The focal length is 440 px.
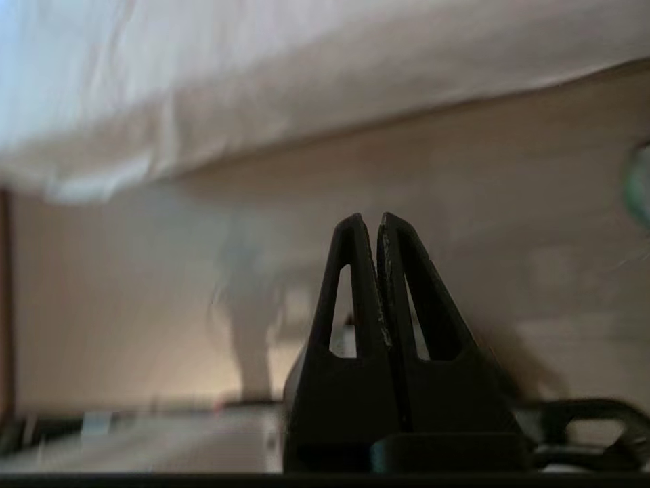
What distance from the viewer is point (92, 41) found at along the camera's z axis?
2.448ft

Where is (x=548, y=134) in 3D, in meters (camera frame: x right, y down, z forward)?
(0.478, -0.234, 0.914)

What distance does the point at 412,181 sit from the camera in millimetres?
1064

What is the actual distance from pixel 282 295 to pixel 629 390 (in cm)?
86.5

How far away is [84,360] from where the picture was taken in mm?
1740

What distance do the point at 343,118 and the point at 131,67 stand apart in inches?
13.87

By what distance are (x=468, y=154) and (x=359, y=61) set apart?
500 mm

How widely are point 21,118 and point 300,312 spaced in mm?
774

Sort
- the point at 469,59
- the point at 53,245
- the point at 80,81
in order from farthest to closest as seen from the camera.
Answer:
the point at 53,245 → the point at 80,81 → the point at 469,59

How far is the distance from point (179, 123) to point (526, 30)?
1.853ft

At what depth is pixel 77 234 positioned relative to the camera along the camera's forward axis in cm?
171.0

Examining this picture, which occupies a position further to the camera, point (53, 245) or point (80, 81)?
point (53, 245)

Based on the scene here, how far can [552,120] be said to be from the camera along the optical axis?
2.982ft

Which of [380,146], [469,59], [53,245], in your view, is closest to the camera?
[469,59]

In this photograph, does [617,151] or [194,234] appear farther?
[194,234]

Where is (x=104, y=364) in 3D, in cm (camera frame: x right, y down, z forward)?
(-83.5, 45.6, 168.2)

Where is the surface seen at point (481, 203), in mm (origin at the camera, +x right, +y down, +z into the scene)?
(357, -92, 989)

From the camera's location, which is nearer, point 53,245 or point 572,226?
point 572,226

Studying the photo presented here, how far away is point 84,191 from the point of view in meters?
1.130

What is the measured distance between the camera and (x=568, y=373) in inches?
36.14

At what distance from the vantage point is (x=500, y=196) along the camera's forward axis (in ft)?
3.173

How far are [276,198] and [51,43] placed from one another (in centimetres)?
62.6

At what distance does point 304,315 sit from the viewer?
4.047 ft
